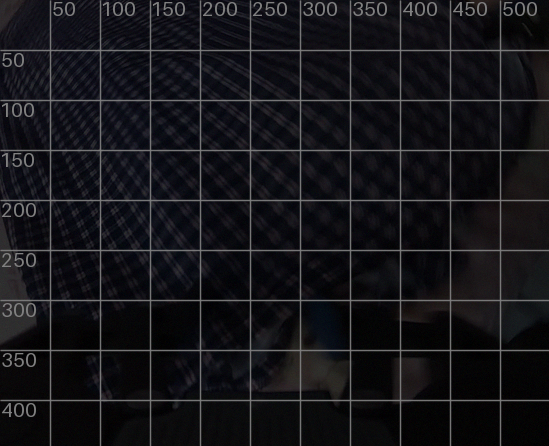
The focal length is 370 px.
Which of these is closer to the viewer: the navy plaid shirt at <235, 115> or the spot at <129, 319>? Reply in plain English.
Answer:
The spot at <129, 319>.
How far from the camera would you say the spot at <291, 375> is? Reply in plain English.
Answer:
The spot at <291, 375> sits about 14.3 centimeters away.
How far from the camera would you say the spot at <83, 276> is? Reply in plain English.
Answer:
About 17.1 centimeters.
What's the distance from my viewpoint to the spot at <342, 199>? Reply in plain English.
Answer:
I'd say 16.9 centimeters.
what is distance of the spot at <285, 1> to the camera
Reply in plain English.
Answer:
The spot at <285, 1> sits about 26.6 centimeters away.
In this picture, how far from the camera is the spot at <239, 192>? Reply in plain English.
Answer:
The camera is 17.9 centimeters from the spot at <239, 192>.
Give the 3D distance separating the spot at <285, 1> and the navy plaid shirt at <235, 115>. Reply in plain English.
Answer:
Just about 14.1 centimeters.
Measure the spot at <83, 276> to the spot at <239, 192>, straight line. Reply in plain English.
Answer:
Around 9.2 centimeters.
